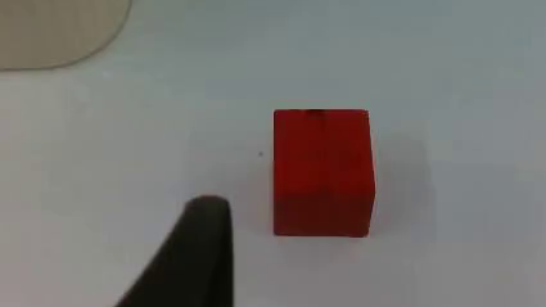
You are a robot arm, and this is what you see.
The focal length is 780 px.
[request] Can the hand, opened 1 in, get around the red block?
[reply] No.
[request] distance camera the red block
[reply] 14.9 in from the camera.
